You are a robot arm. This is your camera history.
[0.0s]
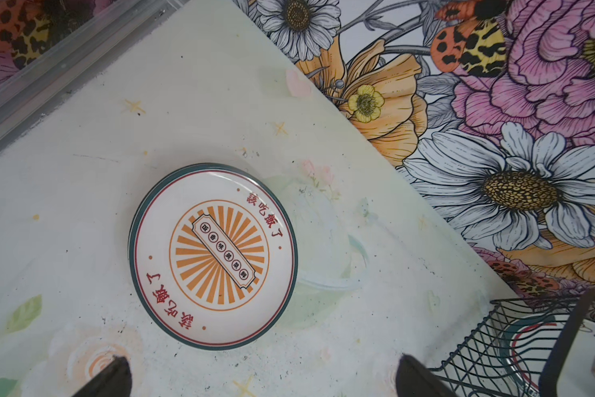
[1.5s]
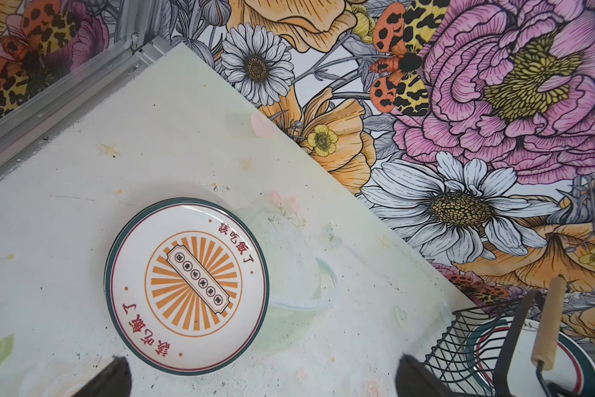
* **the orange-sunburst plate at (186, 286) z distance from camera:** 12.0 inches
